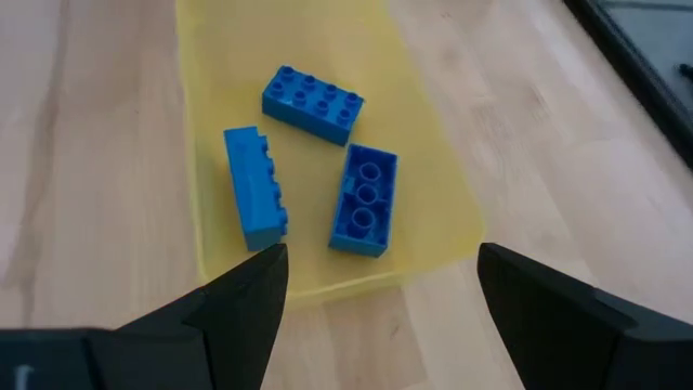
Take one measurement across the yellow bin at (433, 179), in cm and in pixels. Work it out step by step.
True span: about 18.3 cm
Opposite edges: (192, 155), (446, 134)
Apparent span = sqrt((446 - 192)^2 + (155 - 134)^2) = 255 px
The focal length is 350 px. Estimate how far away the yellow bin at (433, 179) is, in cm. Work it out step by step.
Distance = focal length * true span / apparent span = 350 * 18.3 / 255 = 25.1 cm
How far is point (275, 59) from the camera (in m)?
0.271
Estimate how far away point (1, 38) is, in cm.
22.9
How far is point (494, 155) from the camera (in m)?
0.274
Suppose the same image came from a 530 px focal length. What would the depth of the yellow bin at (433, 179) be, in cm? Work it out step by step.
Distance = focal length * true span / apparent span = 530 * 18.3 / 255 = 38.0 cm
